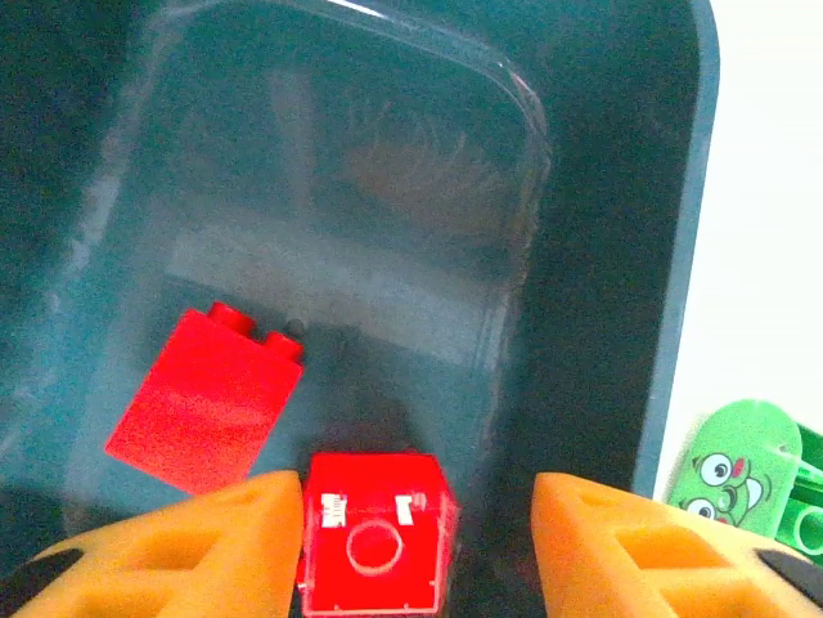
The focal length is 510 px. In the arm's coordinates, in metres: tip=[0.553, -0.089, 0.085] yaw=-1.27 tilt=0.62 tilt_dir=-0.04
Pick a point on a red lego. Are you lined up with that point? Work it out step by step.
Red lego: at (196, 425)
Spot straight below the gripper: (369, 451)
Gap right in the image ≈ -0.045 m
Gap up in the image ≈ 0.011 m
Image right, in the arm's axes = (cos(yaw), sin(yaw)) = (cos(-1.27), sin(-1.27)) = (0.296, -0.955)
Image up, in the arm's axes = (-sin(yaw), cos(yaw)) = (0.955, 0.296)
Move = gap right × image right + gap up × image up = -0.045 × (0.296, -0.955) + 0.011 × (0.955, 0.296) = (-0.003, 0.046) m
Target = tip + move = (0.553, -0.089) + (-0.003, 0.046) = (0.550, -0.043) m
Length of the move = √((-0.003)² + 0.046²) = 0.046 m
Lined up (within 0.02 m)? 0.046 ≥ 0.02, so no
